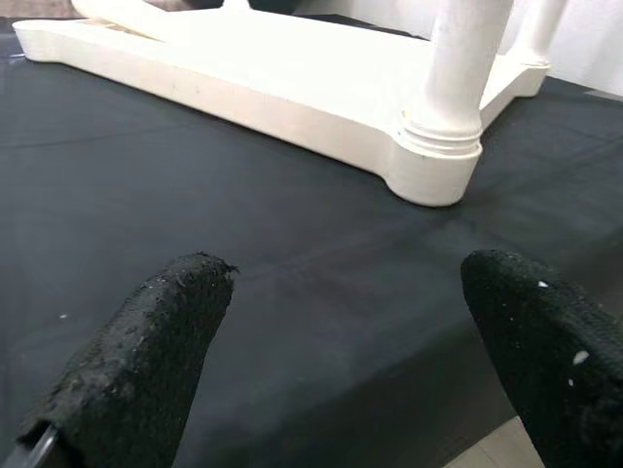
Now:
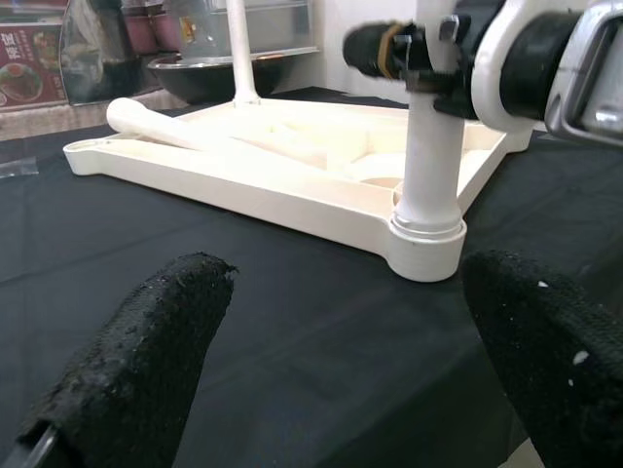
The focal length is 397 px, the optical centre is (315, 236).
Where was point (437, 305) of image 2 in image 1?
[442, 229]
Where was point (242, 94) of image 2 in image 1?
[232, 3]
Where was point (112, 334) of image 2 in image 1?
on the gripper
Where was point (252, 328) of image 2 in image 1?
[231, 232]
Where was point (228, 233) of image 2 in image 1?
[207, 137]
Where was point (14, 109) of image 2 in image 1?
out of view
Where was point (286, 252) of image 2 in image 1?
[274, 161]
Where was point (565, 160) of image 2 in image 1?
[574, 110]
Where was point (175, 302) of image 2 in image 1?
on the gripper
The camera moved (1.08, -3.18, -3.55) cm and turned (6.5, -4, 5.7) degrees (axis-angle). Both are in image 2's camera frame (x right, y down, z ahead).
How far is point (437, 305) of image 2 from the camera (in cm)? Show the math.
Match in image 1: (442, 229)
Lens distortion: small
Without the rotation = (442, 229) rotated by (-6.5, 4, -5.7) degrees = (475, 260)
Parallax in y = 260 - 305 = -45 px
Pixels from centre = 260 - 236 = 24 px
Depth = (focal length * move down - pixels from centre * move ahead) / parallax = (397 * (-3.18) - 24 * (-3.55)) / (-45) = (-1262.46 - (-85.2)) / (-45) = -1177.26 / (-45) = 26.2 cm
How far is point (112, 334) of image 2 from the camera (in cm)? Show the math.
Match in image 1: it moves with the camera, so can't triangulate
Estimated depth: about 6.3 cm
